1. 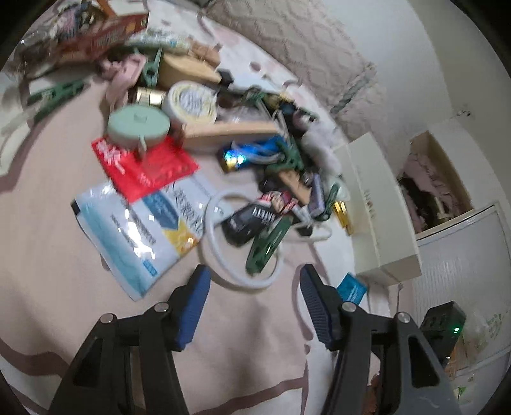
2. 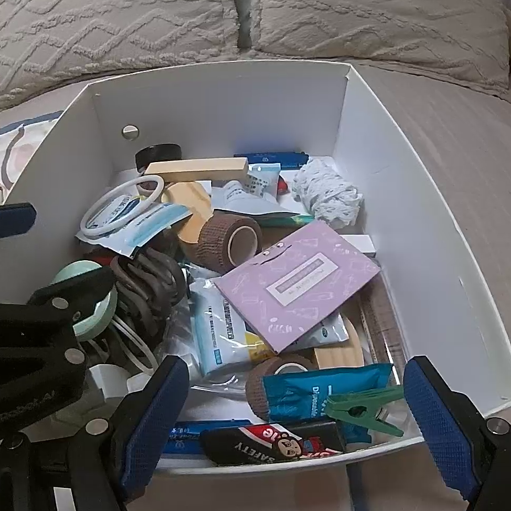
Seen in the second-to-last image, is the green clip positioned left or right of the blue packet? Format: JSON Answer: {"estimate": "left"}
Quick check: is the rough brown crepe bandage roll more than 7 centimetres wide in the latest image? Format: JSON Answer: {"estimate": false}
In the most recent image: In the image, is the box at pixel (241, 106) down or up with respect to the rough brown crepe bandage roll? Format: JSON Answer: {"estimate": "up"}
